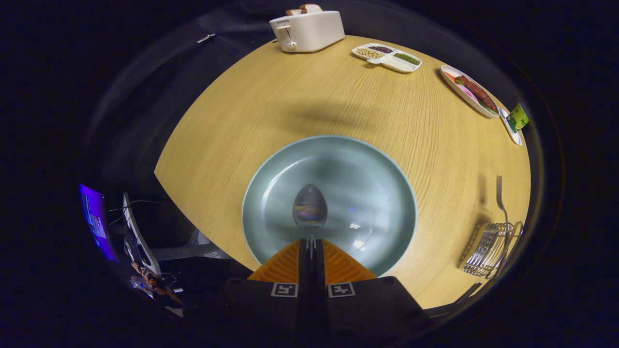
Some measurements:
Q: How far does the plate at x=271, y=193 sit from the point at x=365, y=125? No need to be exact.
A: ~17 cm.
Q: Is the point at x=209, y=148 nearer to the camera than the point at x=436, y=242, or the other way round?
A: The point at x=436, y=242.
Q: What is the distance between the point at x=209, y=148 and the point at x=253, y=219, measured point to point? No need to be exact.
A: ~19 cm.
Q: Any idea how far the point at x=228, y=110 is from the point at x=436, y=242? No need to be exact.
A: ~45 cm.
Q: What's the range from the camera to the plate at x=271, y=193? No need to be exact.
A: ~20 cm.
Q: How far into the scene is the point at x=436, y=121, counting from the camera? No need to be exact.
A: ~19 cm.
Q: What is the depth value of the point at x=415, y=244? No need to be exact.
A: ~16 cm.
